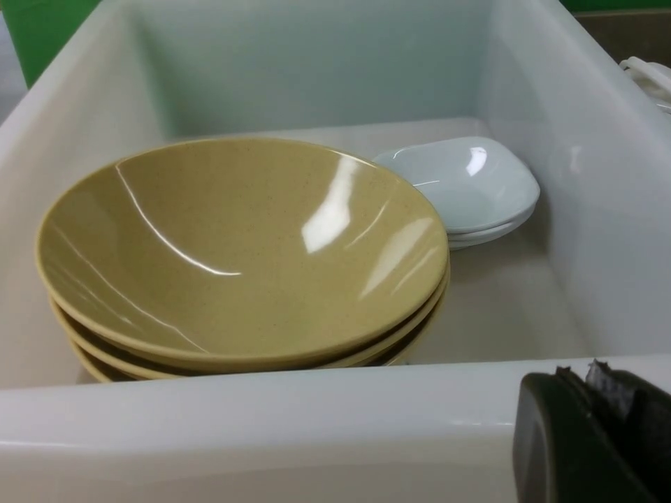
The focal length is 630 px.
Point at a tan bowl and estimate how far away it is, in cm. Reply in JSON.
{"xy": [241, 252], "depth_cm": 43.8}
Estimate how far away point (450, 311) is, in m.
0.450
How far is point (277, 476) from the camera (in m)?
0.231
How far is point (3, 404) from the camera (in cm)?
23.3
